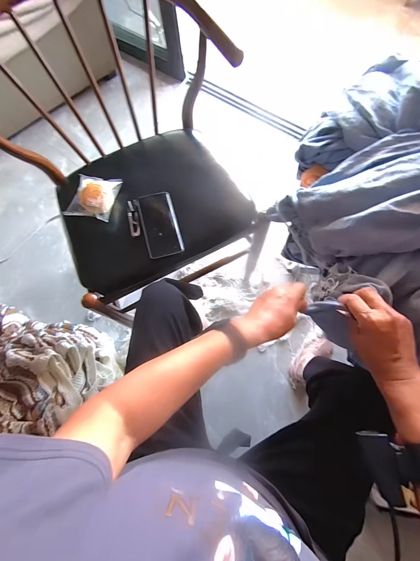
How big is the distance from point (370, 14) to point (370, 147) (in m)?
1.64

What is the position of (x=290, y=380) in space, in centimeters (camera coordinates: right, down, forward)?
(26.4, 33.0, 81.7)

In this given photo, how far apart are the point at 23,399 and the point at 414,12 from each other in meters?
2.36

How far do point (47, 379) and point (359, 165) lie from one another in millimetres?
936

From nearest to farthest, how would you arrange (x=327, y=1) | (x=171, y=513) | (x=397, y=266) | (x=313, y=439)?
(x=171, y=513)
(x=397, y=266)
(x=313, y=439)
(x=327, y=1)

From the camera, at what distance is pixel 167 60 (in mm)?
1221

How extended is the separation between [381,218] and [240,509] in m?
0.39

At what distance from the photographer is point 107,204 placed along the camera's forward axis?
1.843ft

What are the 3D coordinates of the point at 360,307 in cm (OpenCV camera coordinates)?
(20.2, 3.6, 33.4)

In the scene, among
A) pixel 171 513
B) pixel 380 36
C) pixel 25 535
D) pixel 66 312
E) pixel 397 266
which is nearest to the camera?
pixel 25 535

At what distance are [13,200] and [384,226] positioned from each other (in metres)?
1.40

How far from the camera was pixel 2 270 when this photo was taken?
101.9cm

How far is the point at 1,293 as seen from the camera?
0.99 metres

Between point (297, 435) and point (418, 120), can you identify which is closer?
point (418, 120)

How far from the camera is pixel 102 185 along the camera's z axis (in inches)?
22.20

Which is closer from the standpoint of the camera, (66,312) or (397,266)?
(397,266)

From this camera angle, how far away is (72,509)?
16.7 centimetres

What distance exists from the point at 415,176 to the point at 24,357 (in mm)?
979

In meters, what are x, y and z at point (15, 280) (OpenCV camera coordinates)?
(-0.799, 0.001, 1.015)

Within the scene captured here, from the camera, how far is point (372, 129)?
407 millimetres

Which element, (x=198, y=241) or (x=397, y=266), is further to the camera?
(x=198, y=241)

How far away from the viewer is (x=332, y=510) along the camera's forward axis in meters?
0.42

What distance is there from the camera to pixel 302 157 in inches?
20.17
